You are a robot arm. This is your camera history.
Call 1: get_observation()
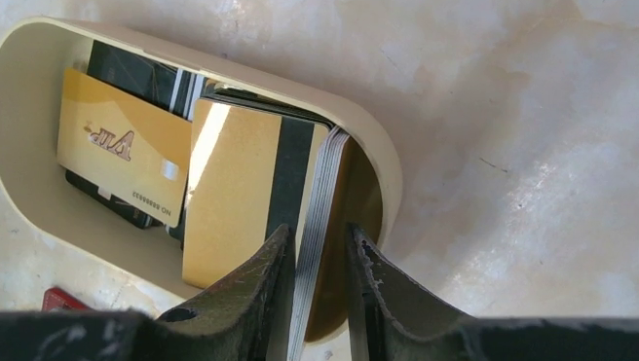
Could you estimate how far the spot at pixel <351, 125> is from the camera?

5.5 inches

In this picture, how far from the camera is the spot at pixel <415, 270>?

7.5 inches

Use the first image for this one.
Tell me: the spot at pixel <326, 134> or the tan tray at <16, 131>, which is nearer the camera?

the spot at pixel <326, 134>

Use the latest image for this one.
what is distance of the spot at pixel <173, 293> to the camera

7.3 inches

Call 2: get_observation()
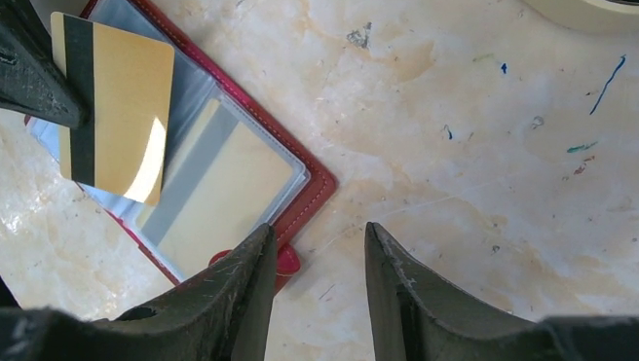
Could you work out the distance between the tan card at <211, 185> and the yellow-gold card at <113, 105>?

2.3 inches

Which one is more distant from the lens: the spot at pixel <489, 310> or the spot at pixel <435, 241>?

the spot at pixel <435, 241>

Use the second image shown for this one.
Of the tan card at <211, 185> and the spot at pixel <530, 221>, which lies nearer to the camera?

the spot at pixel <530, 221>

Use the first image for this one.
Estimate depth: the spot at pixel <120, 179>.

8.4 inches

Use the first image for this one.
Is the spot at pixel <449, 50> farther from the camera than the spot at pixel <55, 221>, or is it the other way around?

the spot at pixel <55, 221>

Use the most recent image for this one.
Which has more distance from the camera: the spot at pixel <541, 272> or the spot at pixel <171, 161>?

the spot at pixel <171, 161>

